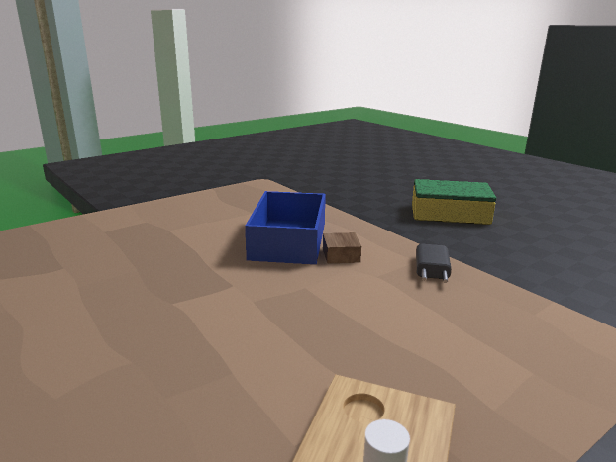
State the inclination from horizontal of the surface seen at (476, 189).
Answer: 0 deg
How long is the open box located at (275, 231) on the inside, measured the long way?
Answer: 10.5 cm
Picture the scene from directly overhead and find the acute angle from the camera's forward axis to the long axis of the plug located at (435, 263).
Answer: 10 deg
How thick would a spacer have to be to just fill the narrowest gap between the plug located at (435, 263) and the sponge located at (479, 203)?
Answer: 10.7 cm
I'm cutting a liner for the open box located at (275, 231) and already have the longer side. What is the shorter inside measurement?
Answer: 6.6 cm
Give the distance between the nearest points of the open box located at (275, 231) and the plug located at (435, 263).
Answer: 9.8 cm
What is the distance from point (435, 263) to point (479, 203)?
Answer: 16.6 cm
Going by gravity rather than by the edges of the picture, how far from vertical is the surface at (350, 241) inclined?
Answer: 89 deg
